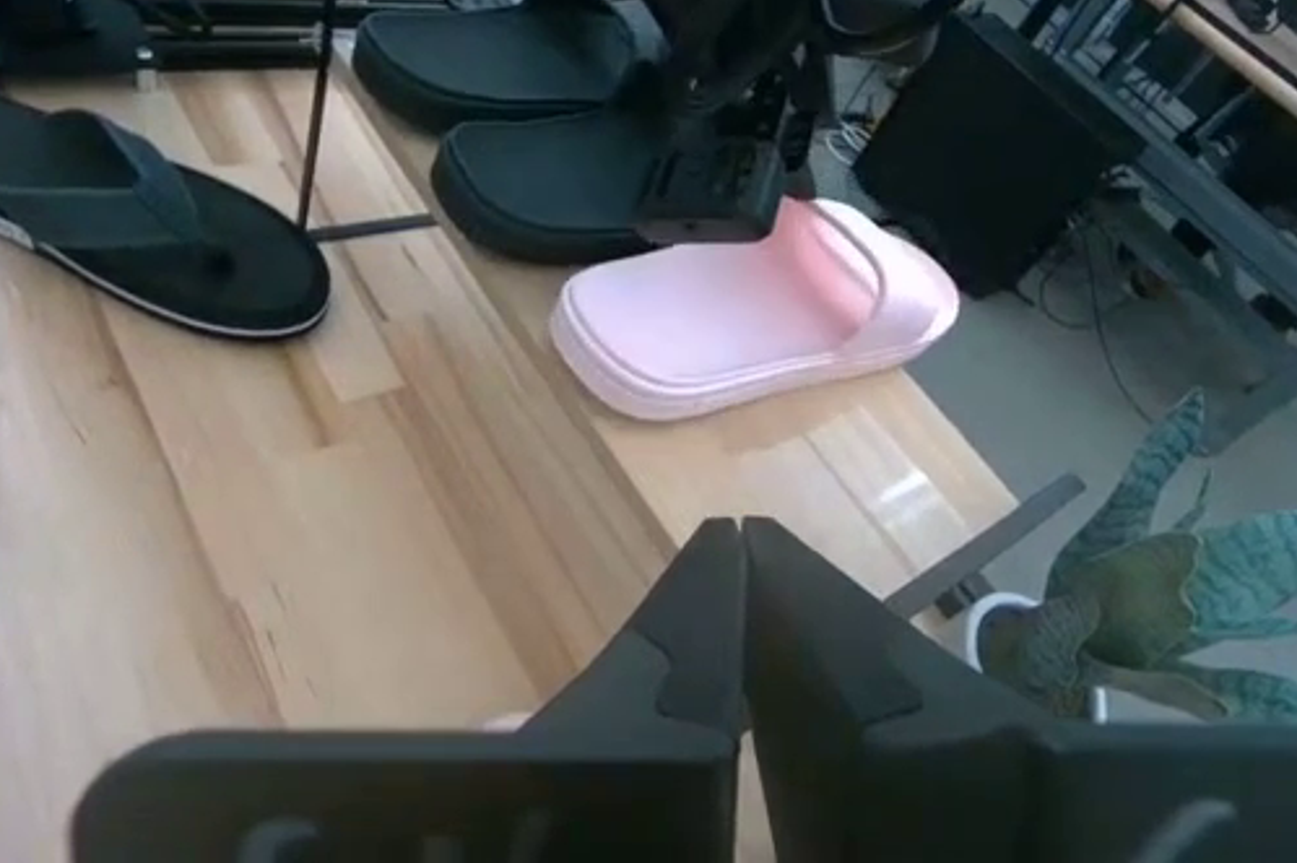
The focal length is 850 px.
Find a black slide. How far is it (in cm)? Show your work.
Position in the image: (53, 178)
Endpoints: (50, 259), (115, 126)
Size in the image = √((115 − 50)² + (259 − 126)²) = 148 px
Physical size ≈ 8.4 cm
Depth = focal length × physical size ÷ size in the image = 850 × 8.4 ÷ 148 = 48.2 cm
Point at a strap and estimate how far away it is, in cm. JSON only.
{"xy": [133, 211], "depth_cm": 45.4}
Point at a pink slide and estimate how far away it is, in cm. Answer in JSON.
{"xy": [700, 328], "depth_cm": 37.7}
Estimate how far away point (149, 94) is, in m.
0.569
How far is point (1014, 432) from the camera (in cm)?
213.8
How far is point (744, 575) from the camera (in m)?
0.087
